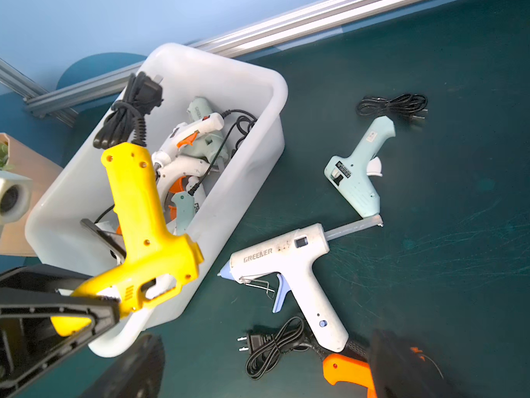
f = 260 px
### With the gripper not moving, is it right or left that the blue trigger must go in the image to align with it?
Left.

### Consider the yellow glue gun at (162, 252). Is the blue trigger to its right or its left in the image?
Right.

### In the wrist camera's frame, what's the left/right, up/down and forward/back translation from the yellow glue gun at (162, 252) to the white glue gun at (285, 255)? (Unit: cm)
Right 11.3 cm, down 2.9 cm, forward 14.4 cm.

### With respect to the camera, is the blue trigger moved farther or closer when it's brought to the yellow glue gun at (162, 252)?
Closer.

